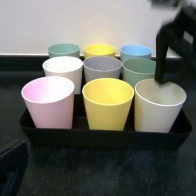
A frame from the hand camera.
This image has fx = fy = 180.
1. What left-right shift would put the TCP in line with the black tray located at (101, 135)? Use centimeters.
Left by 1.0 centimeters.
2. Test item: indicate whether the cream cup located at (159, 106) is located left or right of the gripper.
Right.
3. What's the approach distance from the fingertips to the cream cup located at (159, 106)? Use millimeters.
~139 millimeters.
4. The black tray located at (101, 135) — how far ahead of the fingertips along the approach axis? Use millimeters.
~137 millimeters.
